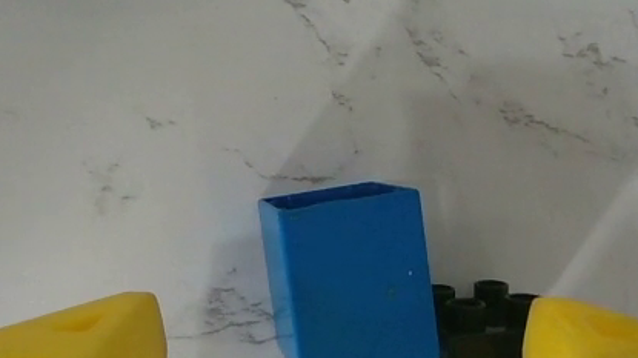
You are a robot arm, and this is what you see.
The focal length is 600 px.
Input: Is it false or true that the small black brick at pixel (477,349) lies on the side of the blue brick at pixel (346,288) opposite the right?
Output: false
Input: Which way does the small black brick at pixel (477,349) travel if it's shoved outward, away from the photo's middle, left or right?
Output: right
